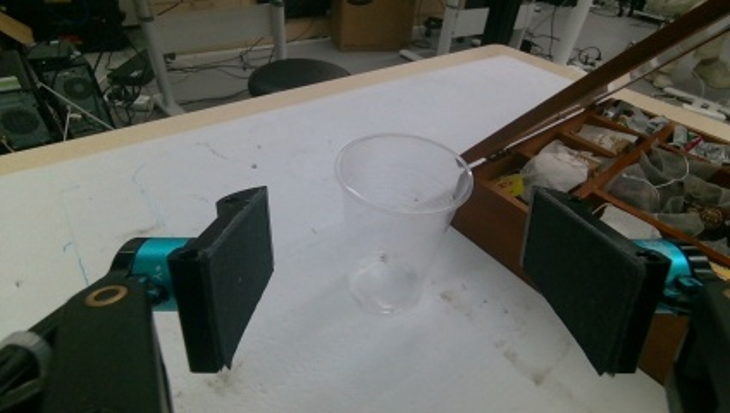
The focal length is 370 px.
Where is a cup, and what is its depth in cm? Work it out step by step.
Pixel: (403, 176)
Edge pixels: (400, 134), (416, 302)
Apparent size = √((416 − 400)² + (302 − 134)²) = 169 px
True size ≈ 10.5 cm
Distance = focal length × true size ÷ apparent size = 370 × 10.5 ÷ 169 = 23.0 cm
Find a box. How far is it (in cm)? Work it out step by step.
Pixel: (371, 23)
Edge pixels: (331, 25), (412, 25)
Apparent size = 412 − 331 = 81 px
True size ≈ 56.7 cm
Distance = focal length × true size ÷ apparent size = 370 × 56.7 ÷ 81 = 259.0 cm
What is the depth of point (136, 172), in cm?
32.2
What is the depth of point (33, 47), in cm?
134.6
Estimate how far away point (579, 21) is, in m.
2.02
